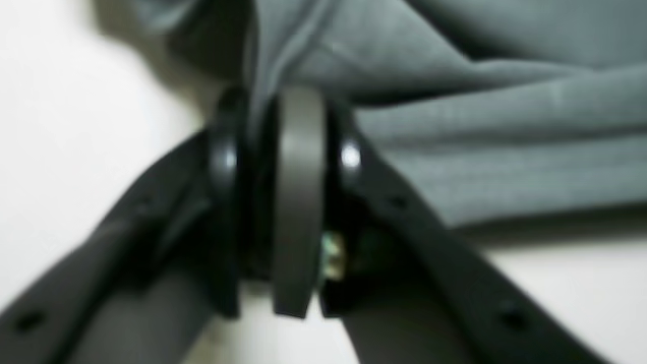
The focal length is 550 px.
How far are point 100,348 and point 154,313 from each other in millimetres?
17

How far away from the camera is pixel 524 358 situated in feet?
0.199

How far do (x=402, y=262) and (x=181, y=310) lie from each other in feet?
0.122

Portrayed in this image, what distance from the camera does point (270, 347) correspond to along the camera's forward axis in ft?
0.560

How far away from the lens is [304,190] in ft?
0.312

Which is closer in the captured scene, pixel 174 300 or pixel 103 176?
pixel 174 300

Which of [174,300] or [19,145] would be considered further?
[19,145]

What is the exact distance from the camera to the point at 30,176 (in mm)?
138

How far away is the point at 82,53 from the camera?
0.131 m

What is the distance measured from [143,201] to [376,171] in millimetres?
40

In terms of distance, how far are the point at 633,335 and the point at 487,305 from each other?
170 mm

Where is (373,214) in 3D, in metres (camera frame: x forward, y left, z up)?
(0.086, -0.007, -0.005)

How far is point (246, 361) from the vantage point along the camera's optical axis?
17.1 cm

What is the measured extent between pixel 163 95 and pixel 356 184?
6.9 cm

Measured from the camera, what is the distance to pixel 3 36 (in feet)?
0.415

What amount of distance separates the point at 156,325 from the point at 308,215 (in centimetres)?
3.1

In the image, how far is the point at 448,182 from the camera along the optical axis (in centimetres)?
16.6

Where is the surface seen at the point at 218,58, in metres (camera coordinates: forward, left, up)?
(0.140, 0.027, 0.032)

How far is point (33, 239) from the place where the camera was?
14.4 centimetres

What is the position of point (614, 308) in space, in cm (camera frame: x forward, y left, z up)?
(20.4, -10.1, -4.4)
